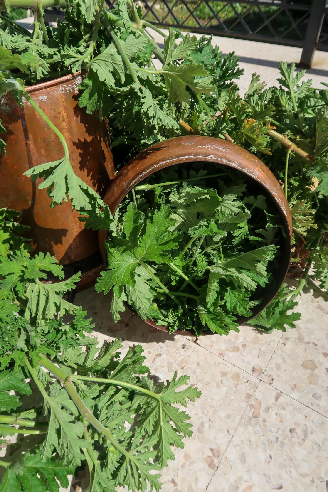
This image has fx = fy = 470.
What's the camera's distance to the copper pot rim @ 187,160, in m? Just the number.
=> 0.667
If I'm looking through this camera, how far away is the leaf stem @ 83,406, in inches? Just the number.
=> 25.0
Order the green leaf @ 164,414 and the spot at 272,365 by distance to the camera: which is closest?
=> green leaf @ 164,414
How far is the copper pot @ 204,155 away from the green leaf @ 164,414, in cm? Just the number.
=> 36.8
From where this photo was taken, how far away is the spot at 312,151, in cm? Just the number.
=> 79.5
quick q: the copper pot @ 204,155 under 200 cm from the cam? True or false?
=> True.
